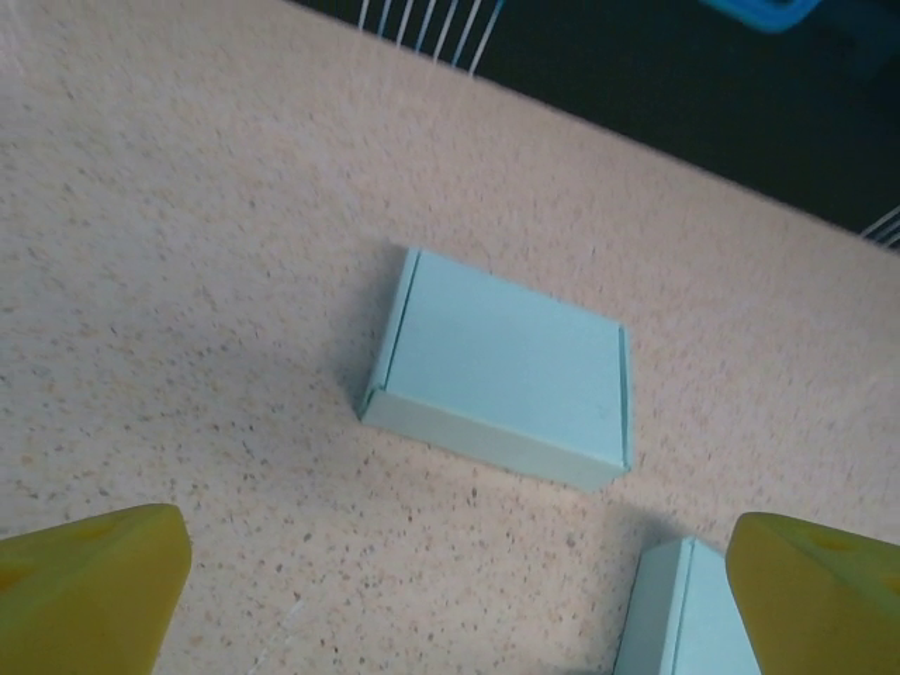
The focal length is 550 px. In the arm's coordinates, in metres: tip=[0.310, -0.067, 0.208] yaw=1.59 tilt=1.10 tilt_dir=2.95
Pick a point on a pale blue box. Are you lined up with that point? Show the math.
Pale blue box: pixel (498, 373)
Going straight down, the gripper lands at: (296, 637)
Gap right in the image ≈ 0.085 m
Gap up in the image ≈ 0.131 m
Image right, in the arm's axes = (cos(yaw), sin(yaw)) = (cos(1.59), sin(1.59)) = (-0.019, 1.000)
Image up, in the arm's axes = (-sin(yaw), cos(yaw)) = (-1.000, -0.019)
Move = gap right × image right + gap up × image up = 0.085 × (-0.019, 1.000) + 0.131 × (-1.000, -0.019) = (-0.133, 0.083) m
Goal = tip + move = (0.310, -0.067) + (-0.133, 0.083) = (0.177, 0.016) m
Length of the move = √((-0.133)² + 0.083²) = 0.157 m
Lined up (within 0.02 m)? 0.157 ≥ 0.02, so no
